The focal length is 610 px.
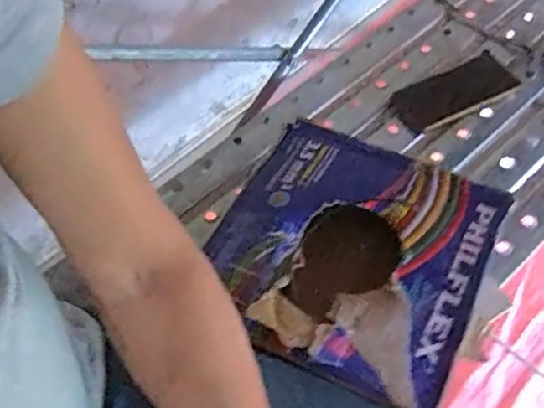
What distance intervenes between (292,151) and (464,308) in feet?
0.84

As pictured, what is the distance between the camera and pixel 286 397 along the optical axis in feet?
1.73

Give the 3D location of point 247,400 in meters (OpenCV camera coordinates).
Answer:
(-0.017, 0.139, 0.433)

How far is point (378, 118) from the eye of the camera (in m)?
0.83

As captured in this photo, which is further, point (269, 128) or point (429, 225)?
point (269, 128)

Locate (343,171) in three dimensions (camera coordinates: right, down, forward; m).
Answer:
(0.079, -0.036, 0.678)

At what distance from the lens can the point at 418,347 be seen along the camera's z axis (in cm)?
55.4

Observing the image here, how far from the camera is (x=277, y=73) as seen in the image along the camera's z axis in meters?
0.89

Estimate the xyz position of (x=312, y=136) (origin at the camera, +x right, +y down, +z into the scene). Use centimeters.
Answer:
(4.6, -7.8, 70.4)

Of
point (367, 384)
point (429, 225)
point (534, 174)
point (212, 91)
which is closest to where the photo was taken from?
point (367, 384)

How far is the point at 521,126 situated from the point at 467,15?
228mm

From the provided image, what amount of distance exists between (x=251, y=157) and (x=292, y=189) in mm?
153

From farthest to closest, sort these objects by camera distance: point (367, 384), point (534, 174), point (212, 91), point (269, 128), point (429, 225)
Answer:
1. point (212, 91)
2. point (269, 128)
3. point (534, 174)
4. point (429, 225)
5. point (367, 384)

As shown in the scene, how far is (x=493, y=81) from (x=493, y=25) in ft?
0.39

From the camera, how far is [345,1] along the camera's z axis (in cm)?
139.8

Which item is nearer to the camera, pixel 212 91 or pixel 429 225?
pixel 429 225

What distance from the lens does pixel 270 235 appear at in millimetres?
623

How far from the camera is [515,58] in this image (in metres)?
0.86

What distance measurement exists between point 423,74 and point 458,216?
30.8 centimetres

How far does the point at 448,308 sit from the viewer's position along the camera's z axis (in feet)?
1.88

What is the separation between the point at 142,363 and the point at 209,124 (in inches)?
33.86

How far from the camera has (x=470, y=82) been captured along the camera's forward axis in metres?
0.84

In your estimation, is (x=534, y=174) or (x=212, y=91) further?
(x=212, y=91)
